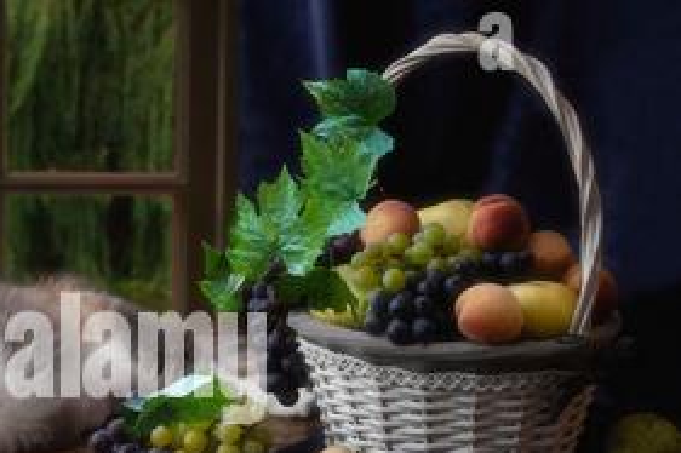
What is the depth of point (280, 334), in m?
3.036
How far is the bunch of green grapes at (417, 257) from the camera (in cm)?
289.8
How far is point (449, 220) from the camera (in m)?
2.950
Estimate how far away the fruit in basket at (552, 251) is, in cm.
292.0
